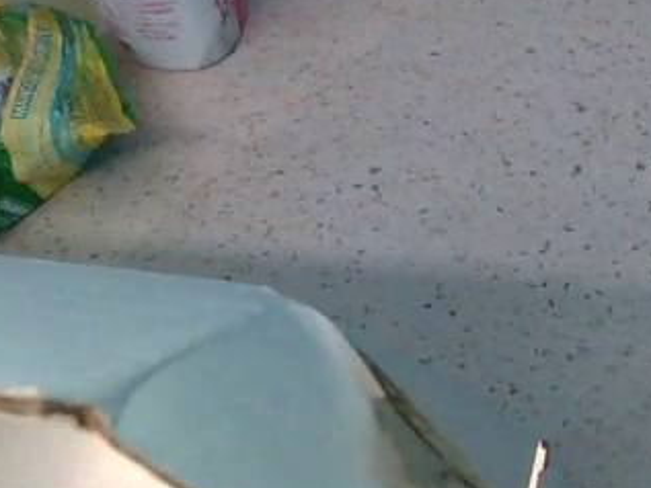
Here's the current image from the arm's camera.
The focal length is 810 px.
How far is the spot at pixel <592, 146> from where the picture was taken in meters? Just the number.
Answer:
0.275
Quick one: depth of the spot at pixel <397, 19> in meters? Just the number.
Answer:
0.356
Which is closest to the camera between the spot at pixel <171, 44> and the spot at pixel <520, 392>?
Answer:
spot at pixel <520, 392>
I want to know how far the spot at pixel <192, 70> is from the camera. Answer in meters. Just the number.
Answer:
0.370
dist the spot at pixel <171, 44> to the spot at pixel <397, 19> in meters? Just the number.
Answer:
0.101
